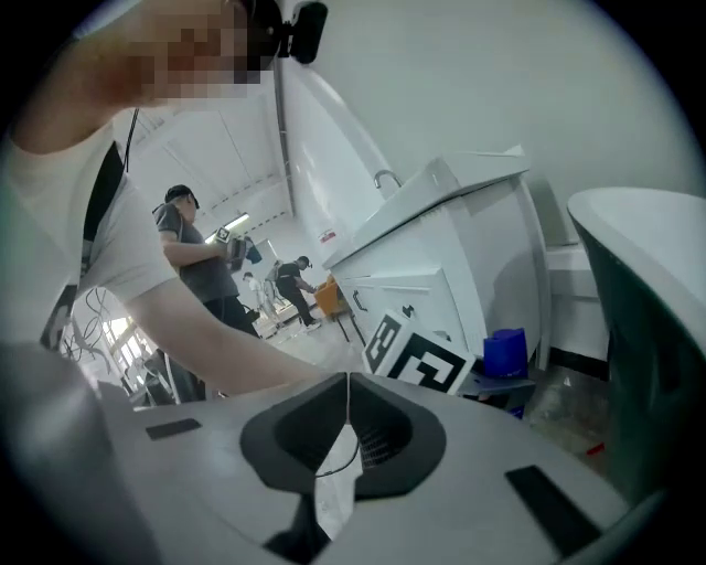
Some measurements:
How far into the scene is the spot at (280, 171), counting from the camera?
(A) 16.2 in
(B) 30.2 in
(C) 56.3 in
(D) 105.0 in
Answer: D
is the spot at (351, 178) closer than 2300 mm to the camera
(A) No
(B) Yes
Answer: B
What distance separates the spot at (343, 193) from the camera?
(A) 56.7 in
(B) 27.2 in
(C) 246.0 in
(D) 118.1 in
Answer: A
